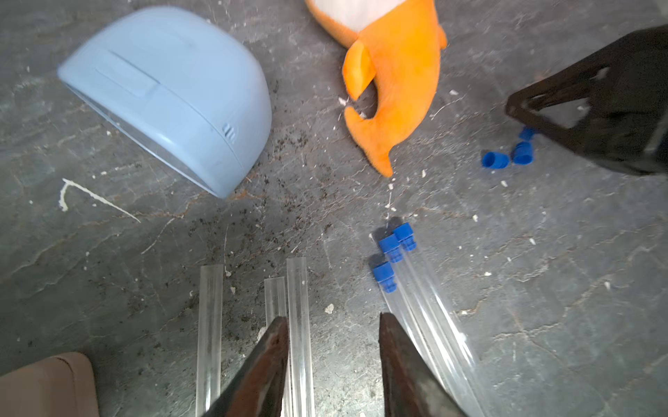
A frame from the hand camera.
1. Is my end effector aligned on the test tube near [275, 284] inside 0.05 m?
No
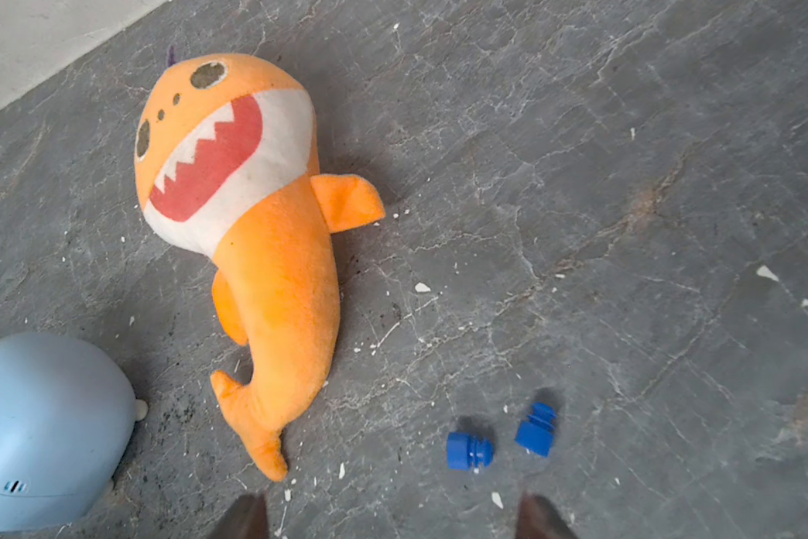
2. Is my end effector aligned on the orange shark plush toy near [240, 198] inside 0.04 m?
No
